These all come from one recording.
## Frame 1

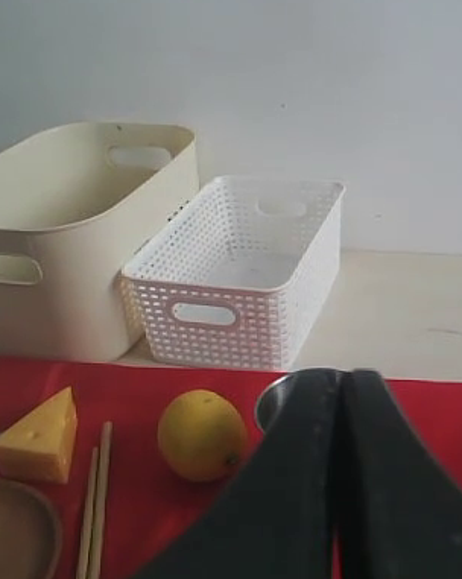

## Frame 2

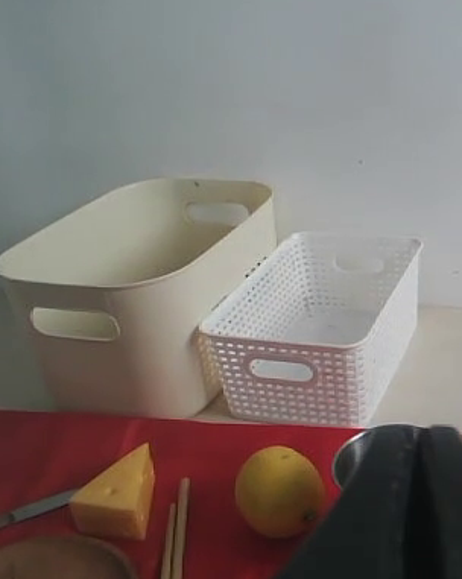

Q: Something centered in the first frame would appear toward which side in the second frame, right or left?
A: right
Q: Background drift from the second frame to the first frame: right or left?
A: left
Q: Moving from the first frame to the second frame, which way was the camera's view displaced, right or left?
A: left
